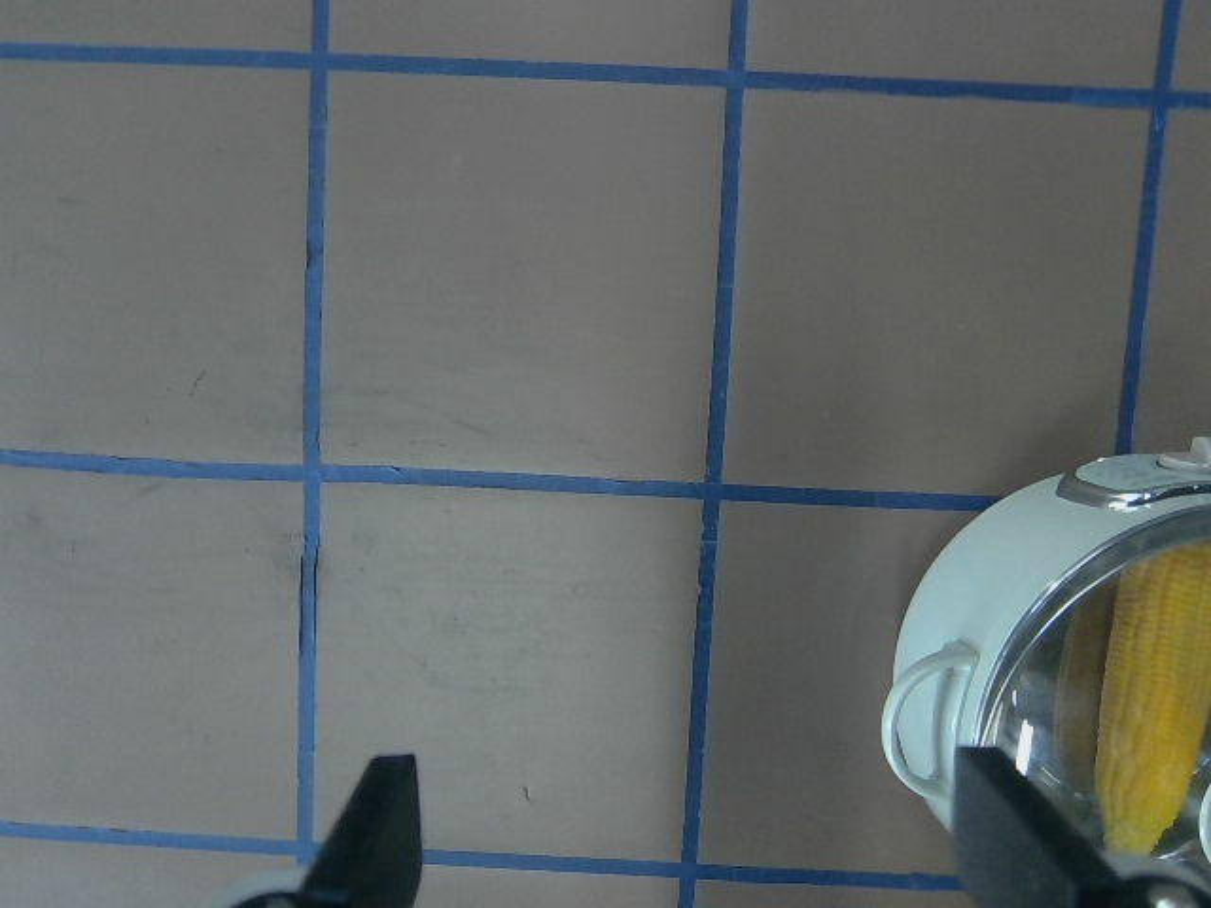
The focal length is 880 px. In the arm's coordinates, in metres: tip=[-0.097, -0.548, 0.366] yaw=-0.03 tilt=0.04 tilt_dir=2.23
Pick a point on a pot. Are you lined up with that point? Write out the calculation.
Pot: at (986, 604)
Going straight down, the gripper lands at: (646, 505)
Error right in the picture ≈ 0.161 m
Error up in the picture ≈ -0.034 m
Picture right, in the arm's axes = (cos(yaw), sin(yaw)) = (cos(-0.03), sin(-0.03)) = (1.000, -0.030)
Picture up, in the arm's axes = (-sin(yaw), cos(yaw)) = (0.030, 1.000)
Move = error right × picture right + error up × picture up = 0.161 × (1.000, -0.030) + (-0.034) × (0.030, 1.000) = (0.160, -0.039) m
Target = tip + move = (-0.097, -0.548) + (0.160, -0.039) = (0.063, -0.587) m
Length of the move = √(0.160² + (-0.039)²) = 0.165 m
Lined up (within 0.02 m)? 0.165 ≥ 0.02, so no
